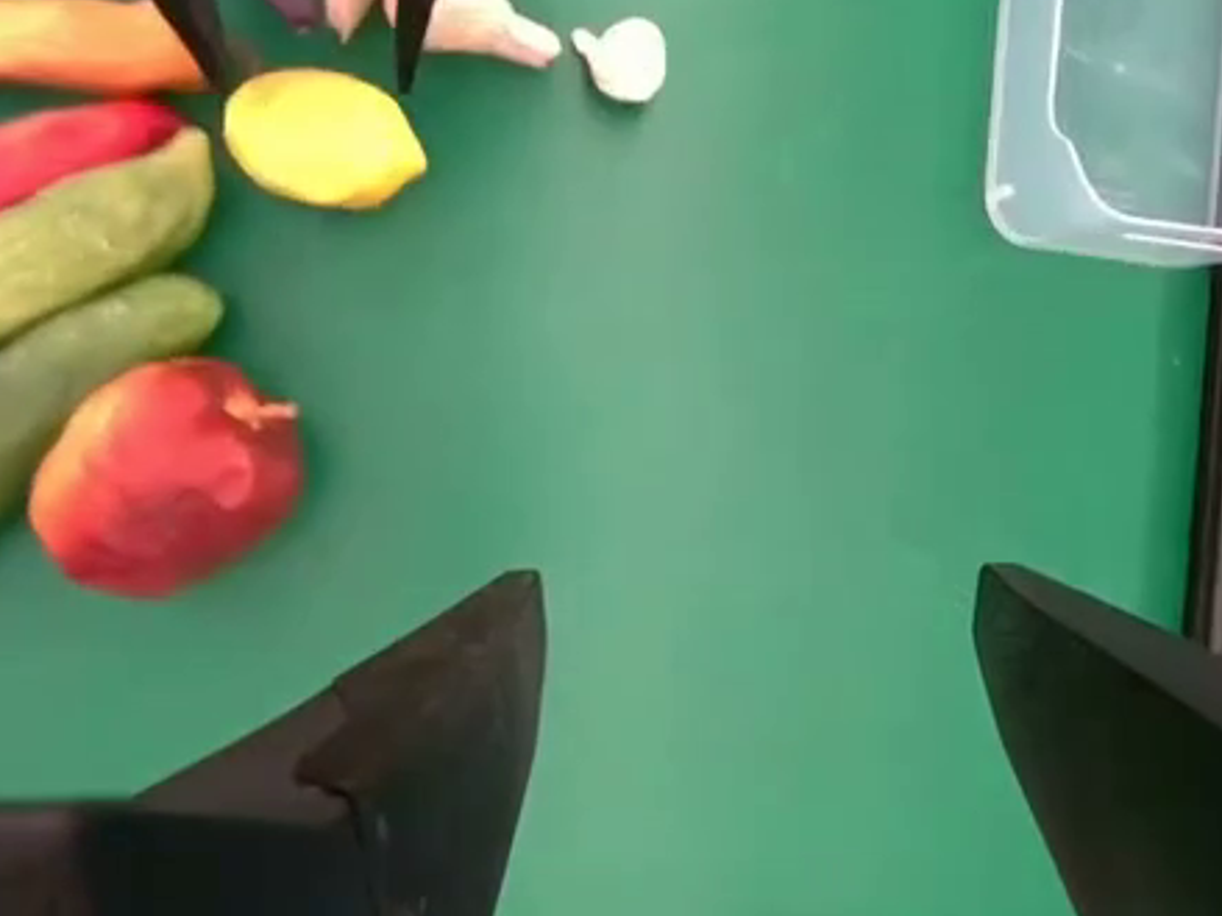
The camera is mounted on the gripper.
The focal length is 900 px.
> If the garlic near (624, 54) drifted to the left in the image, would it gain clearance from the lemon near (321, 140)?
No
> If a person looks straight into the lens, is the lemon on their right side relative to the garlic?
Yes
